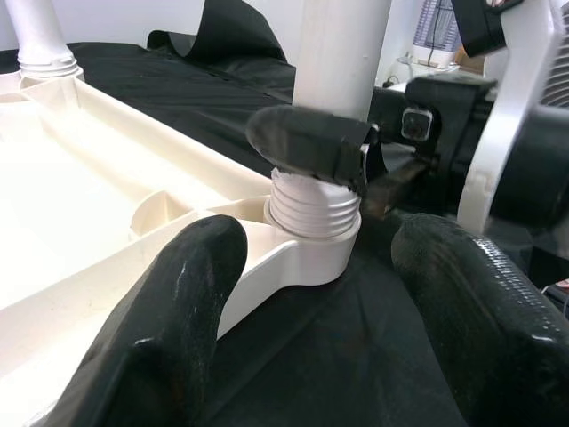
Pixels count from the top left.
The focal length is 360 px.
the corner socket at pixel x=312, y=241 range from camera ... 18.1 centimeters
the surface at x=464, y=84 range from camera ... 12.7 centimeters
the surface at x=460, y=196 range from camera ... 13.5 centimeters
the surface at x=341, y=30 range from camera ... 14.0 centimeters
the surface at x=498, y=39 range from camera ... 11.6 centimeters
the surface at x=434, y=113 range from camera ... 13.3 centimeters
